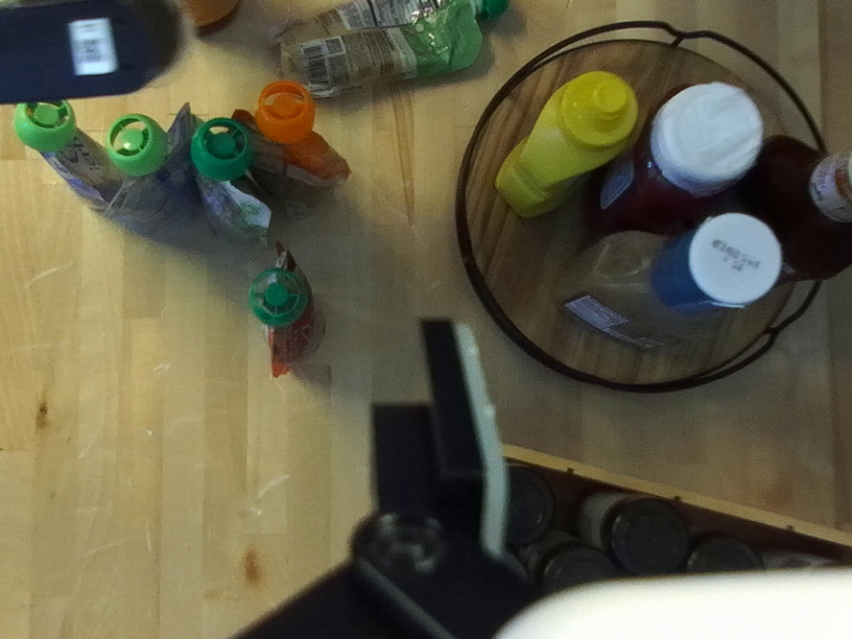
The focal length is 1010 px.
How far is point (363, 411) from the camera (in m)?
0.677
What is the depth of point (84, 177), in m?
0.570
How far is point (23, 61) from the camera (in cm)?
32.7
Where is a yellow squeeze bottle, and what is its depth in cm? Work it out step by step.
Pixel: (578, 138)
Edges: (541, 112), (590, 170)
Apparent span = sqrt((590 - 541)**2 + (170 - 112)**2) = 76 px
Physical span ~ 4.2 cm
Distance = focal length * physical span / apparent span = 1010 * 4.2 / 76 = 55.8 cm
